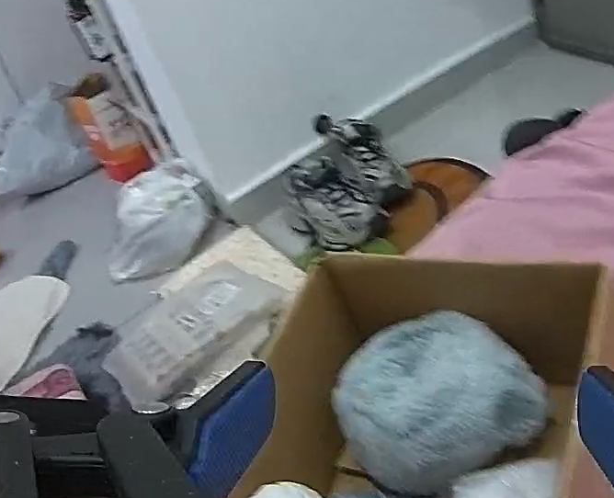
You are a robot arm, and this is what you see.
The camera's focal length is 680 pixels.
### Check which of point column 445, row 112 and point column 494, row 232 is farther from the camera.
point column 445, row 112

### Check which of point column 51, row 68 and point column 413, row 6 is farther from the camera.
point column 51, row 68

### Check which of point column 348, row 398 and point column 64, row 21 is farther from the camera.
point column 64, row 21

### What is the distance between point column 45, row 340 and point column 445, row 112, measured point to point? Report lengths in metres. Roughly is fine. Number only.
1.0

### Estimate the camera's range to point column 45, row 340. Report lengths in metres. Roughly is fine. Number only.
1.4

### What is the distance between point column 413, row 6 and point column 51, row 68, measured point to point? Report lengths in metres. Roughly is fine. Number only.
1.4

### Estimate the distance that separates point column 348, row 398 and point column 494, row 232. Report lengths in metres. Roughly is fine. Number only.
0.2

